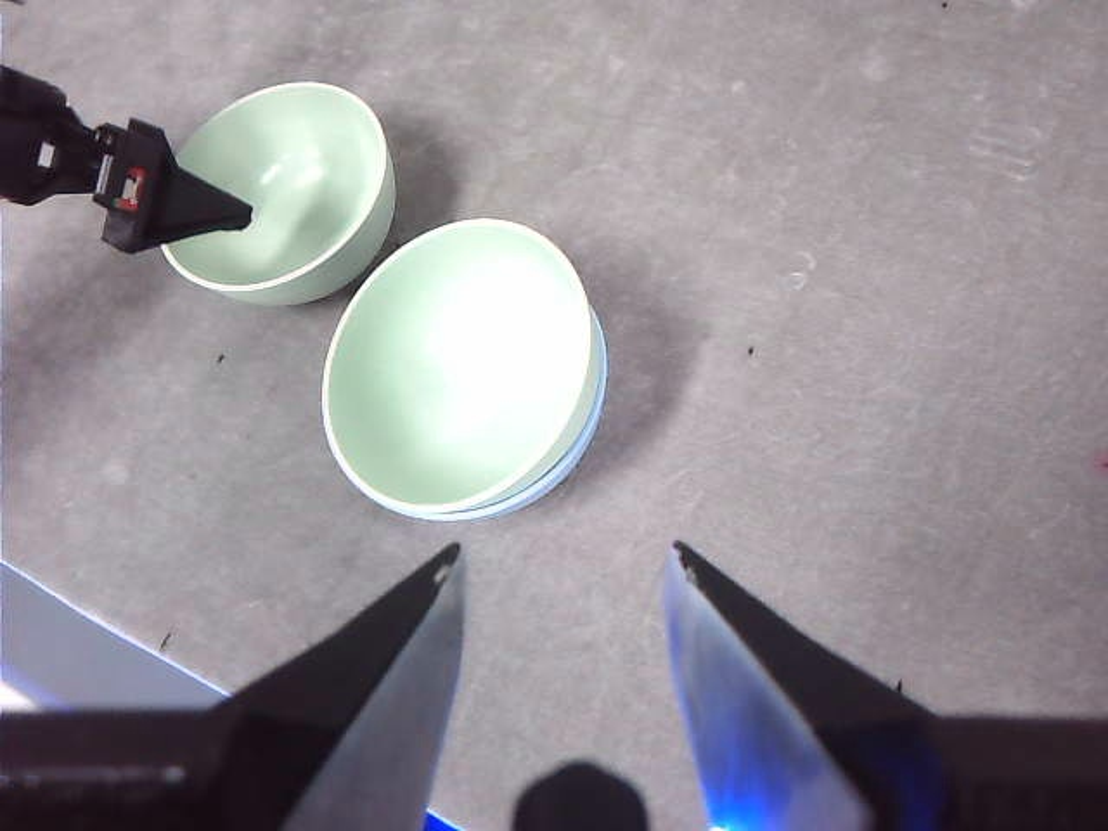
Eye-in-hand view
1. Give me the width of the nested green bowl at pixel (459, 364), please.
The true width of the nested green bowl at pixel (459, 364) is 13.2 cm.
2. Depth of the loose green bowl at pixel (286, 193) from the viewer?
The depth of the loose green bowl at pixel (286, 193) is 48.0 cm.
